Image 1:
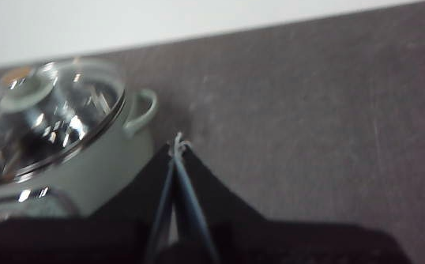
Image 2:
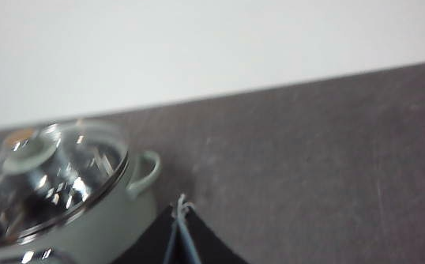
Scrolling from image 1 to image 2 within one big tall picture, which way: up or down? up
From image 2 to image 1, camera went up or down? down
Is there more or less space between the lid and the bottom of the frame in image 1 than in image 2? more
